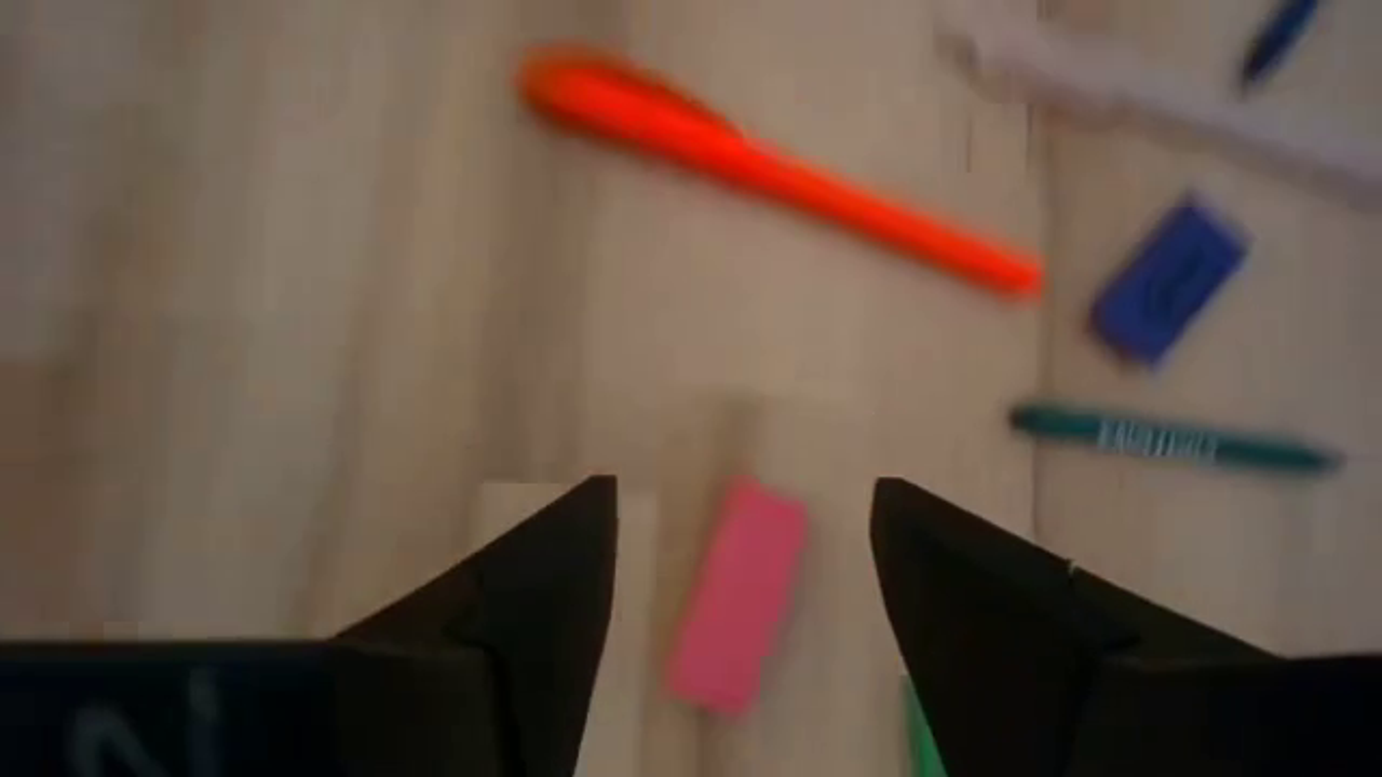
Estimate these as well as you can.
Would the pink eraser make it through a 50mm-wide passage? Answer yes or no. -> yes
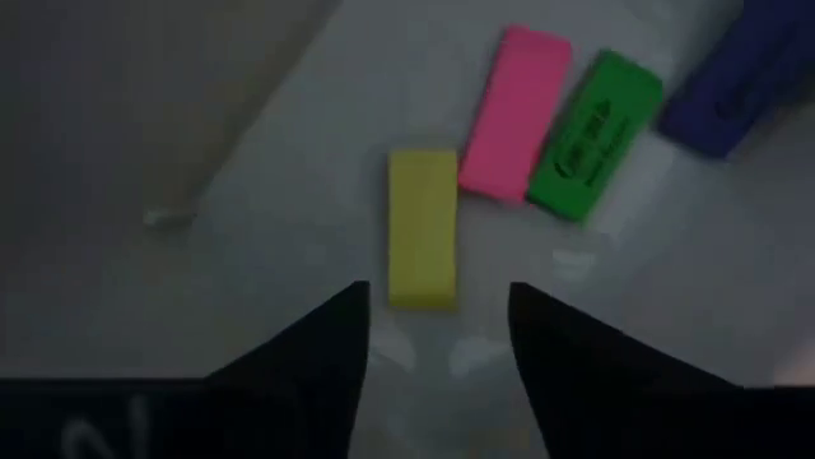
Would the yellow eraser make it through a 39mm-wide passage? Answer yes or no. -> yes
